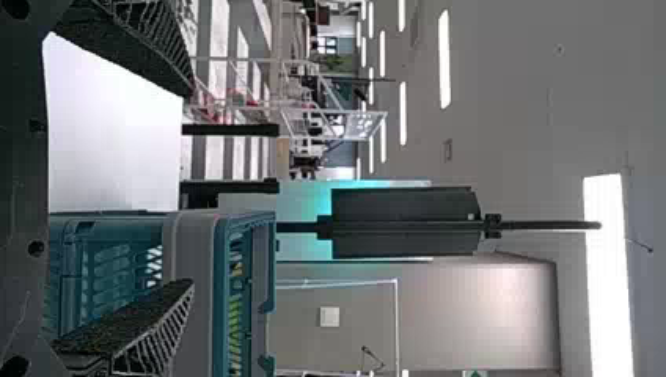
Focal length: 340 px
As far as I can tell, pixel (655, 146) is one hundred seventy-two centimetres from the camera.
As the crow flies, pixel (310, 215) to pixel (575, 54) is two hundred nineteen centimetres.
Measured from the camera, pixel (409, 170) is five hundred sixty-six centimetres away.
From the viewpoint of this photo, pixel (355, 336) is two hundred twenty-six centimetres away.
Pixel (446, 335) sits two hundred twenty-seven centimetres from the camera.
The distance separating pixel (655, 146) and pixel (355, 336) is roughly two hundred centimetres.
